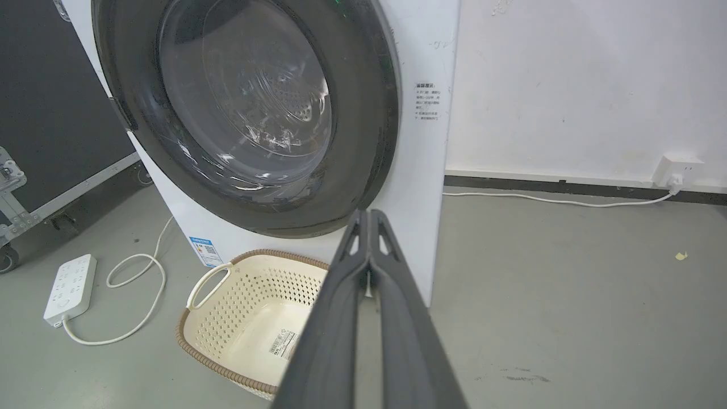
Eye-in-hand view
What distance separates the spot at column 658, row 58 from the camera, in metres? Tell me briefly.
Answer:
0.657 m.
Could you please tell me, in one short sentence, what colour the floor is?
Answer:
The floor is grey.
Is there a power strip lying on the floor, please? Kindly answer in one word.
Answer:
Yes
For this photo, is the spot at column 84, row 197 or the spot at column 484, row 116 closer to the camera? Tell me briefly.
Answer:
The spot at column 484, row 116 is nearer the lens.
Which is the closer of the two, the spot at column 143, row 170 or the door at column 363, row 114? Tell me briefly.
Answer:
That would be the door at column 363, row 114.
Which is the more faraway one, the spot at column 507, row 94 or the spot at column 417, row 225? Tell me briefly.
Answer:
The spot at column 507, row 94 is more distant.
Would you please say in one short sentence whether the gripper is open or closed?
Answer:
The gripper is closed.
